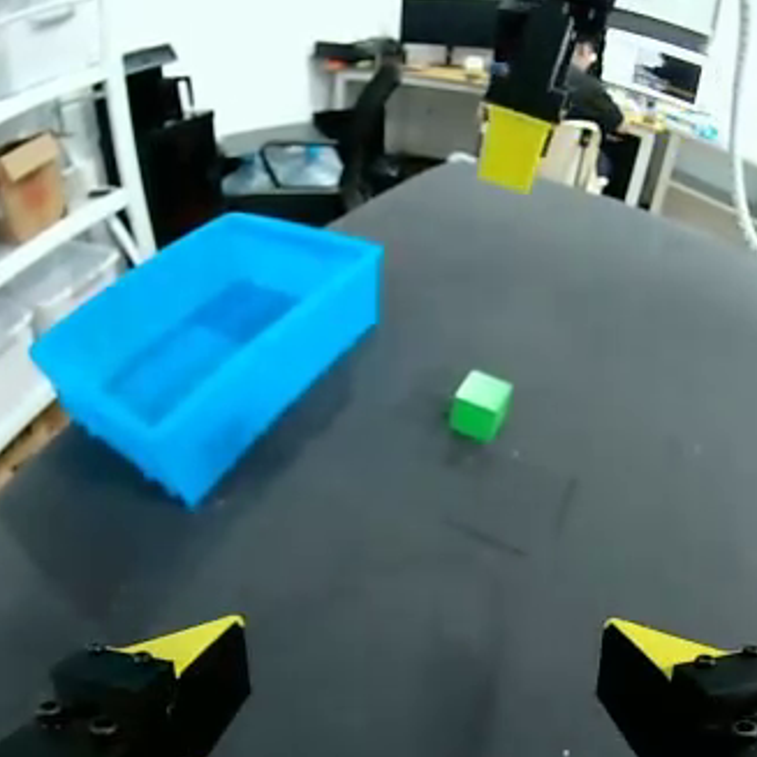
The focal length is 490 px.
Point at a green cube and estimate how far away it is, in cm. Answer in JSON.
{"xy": [482, 399], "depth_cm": 30.6}
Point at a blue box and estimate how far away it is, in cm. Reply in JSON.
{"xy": [188, 355], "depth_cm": 35.6}
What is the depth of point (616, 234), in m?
0.589
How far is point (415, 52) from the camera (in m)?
2.323
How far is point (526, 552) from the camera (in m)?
0.269
